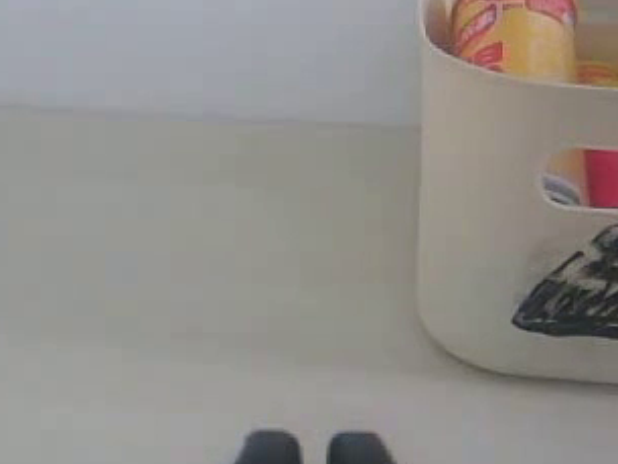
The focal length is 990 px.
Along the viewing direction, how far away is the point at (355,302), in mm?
498 mm
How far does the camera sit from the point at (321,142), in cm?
67.0 cm
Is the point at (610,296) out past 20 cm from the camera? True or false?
true
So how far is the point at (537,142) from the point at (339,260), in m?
0.184 m
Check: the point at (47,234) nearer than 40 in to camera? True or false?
true
